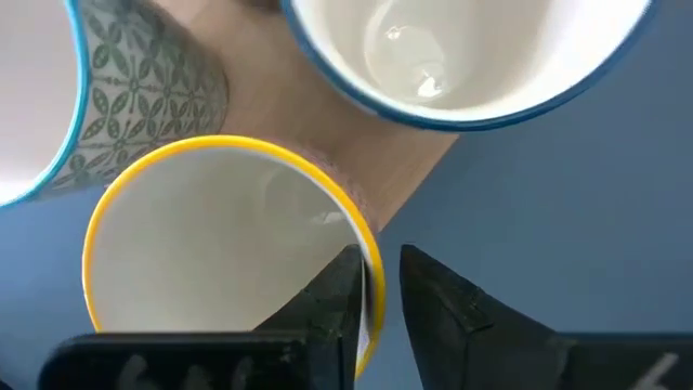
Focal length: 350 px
The distance separating the white mug at pixel (x=224, y=220) from the fingertips is 77 millimetres.
The distance separating the cream patterned mug at pixel (x=116, y=90) from the fingertips is 93 millimetres.
